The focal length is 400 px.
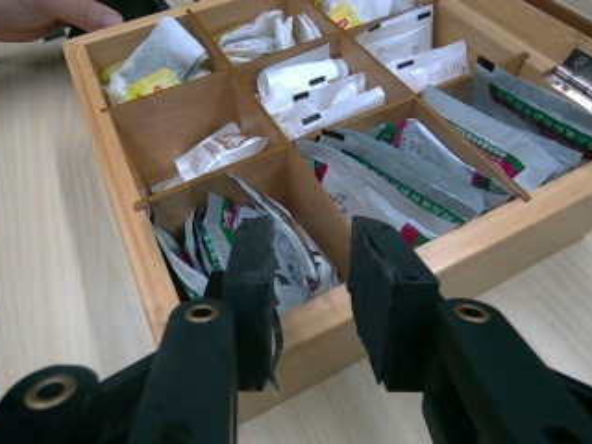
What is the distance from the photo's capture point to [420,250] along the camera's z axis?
0.150 metres

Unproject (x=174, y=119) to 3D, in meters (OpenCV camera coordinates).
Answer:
(-0.068, -0.058, 0.223)

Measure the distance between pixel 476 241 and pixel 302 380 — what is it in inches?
3.58

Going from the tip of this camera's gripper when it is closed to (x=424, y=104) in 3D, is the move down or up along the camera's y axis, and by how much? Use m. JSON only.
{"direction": "up", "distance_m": 0.063}

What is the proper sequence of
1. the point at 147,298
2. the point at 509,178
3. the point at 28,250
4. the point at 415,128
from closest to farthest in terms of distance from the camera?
1. the point at 147,298
2. the point at 509,178
3. the point at 415,128
4. the point at 28,250

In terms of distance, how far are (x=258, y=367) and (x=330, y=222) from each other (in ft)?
0.326

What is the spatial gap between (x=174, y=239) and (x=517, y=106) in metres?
0.172

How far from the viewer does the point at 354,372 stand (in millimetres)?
198

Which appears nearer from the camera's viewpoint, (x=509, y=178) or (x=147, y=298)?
(x=147, y=298)

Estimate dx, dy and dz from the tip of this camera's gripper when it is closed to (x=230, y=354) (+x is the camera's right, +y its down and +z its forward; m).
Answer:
(-0.013, 0.014, -0.053)

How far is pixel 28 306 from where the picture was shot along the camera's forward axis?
0.218 metres

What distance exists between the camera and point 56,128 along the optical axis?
301mm

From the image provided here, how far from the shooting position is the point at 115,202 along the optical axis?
16.5 centimetres

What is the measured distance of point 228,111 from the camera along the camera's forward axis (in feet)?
0.776

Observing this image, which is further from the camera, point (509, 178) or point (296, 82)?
point (296, 82)

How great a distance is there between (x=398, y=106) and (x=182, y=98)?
11.3cm

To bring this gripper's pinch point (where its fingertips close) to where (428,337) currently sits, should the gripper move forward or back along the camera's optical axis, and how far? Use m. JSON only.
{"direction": "back", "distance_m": 0.036}

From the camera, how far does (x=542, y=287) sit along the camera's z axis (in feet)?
0.732

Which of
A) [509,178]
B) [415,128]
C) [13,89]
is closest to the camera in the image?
[509,178]

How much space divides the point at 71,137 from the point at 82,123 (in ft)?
0.055

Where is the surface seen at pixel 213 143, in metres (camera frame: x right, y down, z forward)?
(-0.046, -0.044, 0.222)

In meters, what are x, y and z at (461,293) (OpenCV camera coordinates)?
(0.078, 0.034, 0.194)

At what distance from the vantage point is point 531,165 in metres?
0.173

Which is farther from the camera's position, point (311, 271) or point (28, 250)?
point (28, 250)

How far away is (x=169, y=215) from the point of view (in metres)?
0.174

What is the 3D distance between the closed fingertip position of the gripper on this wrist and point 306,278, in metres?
0.059

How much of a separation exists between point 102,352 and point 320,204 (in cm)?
13.8
